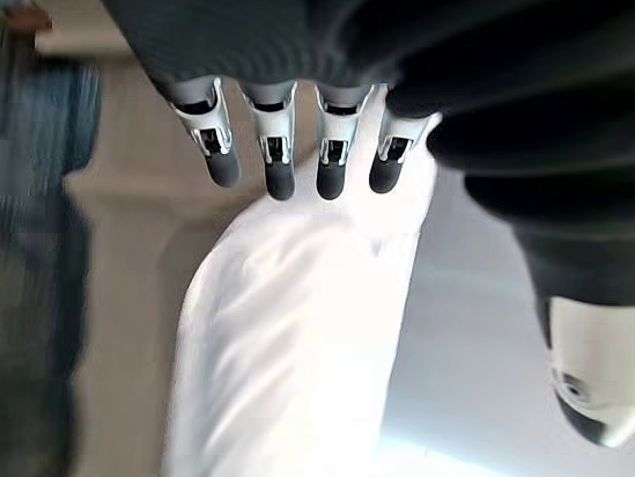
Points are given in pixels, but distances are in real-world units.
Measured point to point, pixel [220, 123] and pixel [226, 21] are 8.9 centimeters apart.
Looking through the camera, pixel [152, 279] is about 46.3 centimeters away.
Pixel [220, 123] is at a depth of 17.7 centimeters.
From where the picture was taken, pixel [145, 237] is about 46.9 centimeters away.
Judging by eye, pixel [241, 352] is 39.2 centimeters from the camera.
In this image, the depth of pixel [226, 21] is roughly 9.2 centimeters.
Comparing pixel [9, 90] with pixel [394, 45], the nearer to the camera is pixel [394, 45].
